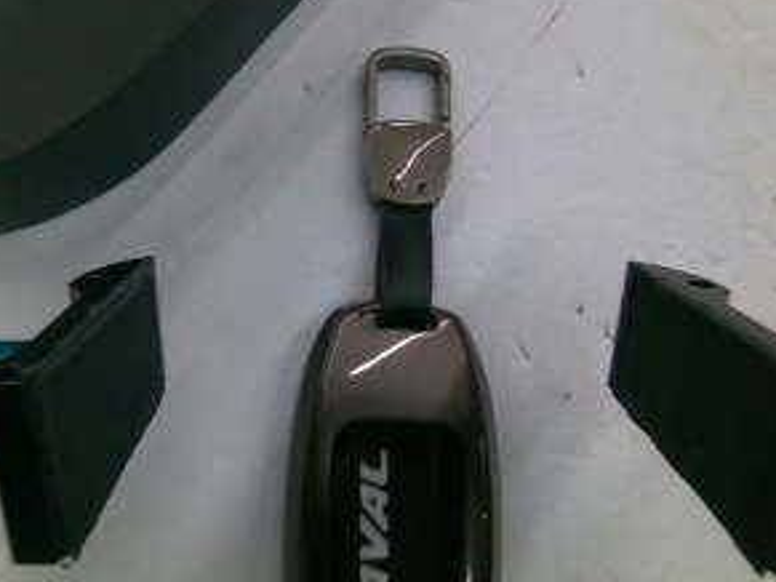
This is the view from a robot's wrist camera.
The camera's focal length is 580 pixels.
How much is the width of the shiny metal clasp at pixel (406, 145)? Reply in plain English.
A gripper closing on the shiny metal clasp at pixel (406, 145) needs an opening of about 20 mm.

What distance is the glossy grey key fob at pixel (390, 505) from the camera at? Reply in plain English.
Seen from the camera, the glossy grey key fob at pixel (390, 505) lies at a depth of 115 mm.

